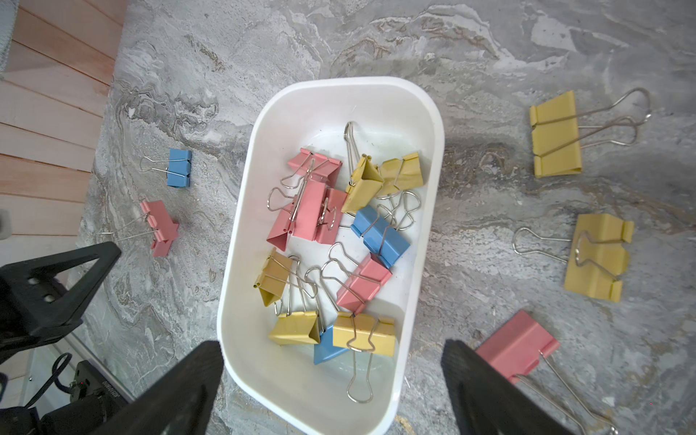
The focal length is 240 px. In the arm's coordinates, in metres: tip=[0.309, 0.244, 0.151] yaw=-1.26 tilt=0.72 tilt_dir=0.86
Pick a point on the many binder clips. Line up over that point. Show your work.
Many binder clips: at (313, 210)
Spot straight below the gripper: (399, 296)
Offset right in the picture ≈ -0.069 m
Offset up in the picture ≈ 0.070 m
Picture right, in the arm's axes = (cos(yaw), sin(yaw)) = (cos(-1.26), sin(-1.26)) = (0.306, -0.952)
Picture up, in the arm's axes = (-sin(yaw), cos(yaw)) = (0.952, 0.306)
Move = offset right × picture right + offset up × picture up = -0.069 × (0.306, -0.952) + 0.070 × (0.952, 0.306) = (0.046, 0.087) m
New position = tip + move = (0.309, 0.244) + (0.046, 0.087) = (0.355, 0.331) m
Length of the move = √(0.046² + 0.087²) = 0.098 m
Lined up already (within 0.02 m)? 0.098 ≥ 0.02, so no
